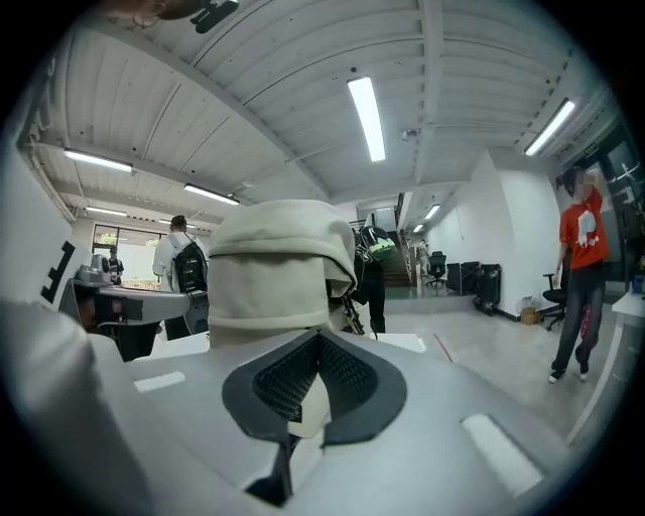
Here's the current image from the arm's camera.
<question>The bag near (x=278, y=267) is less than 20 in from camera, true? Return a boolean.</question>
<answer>true</answer>
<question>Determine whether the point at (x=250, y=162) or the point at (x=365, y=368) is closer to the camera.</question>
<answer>the point at (x=365, y=368)</answer>
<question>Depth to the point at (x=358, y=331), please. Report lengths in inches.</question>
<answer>approx. 10.7 in</answer>
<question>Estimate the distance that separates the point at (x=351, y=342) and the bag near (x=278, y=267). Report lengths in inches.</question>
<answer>approx. 6.3 in</answer>
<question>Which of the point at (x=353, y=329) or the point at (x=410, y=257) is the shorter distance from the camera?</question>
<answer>the point at (x=353, y=329)</answer>
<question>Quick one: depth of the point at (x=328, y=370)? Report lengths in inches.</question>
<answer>approx. 3.6 in</answer>
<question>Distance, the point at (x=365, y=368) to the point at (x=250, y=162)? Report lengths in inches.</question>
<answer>approx. 116.5 in</answer>
